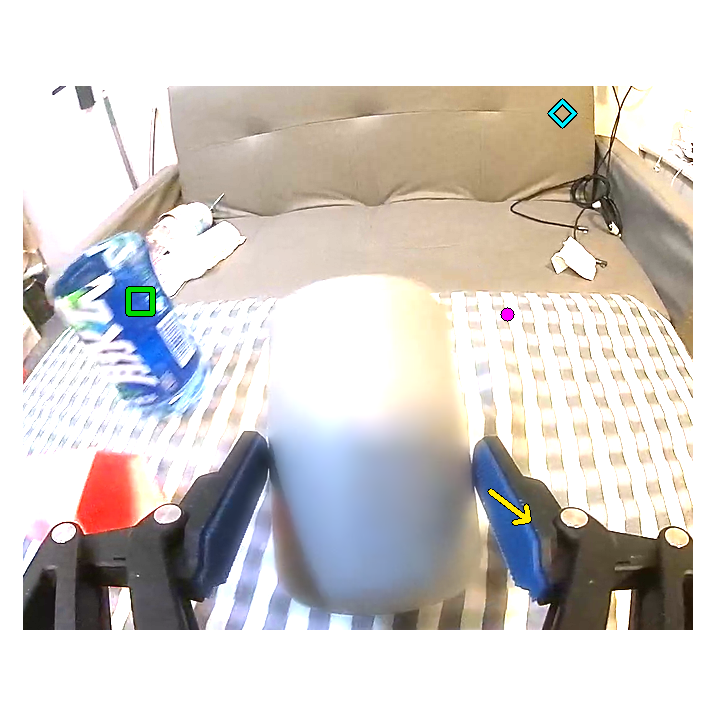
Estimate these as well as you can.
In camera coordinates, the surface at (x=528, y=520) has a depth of 71 mm.
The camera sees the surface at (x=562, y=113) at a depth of 693 mm.
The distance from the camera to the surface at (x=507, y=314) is 248 mm.
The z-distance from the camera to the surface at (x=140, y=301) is 181 mm.
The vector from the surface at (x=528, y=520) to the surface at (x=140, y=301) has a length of 200 mm.
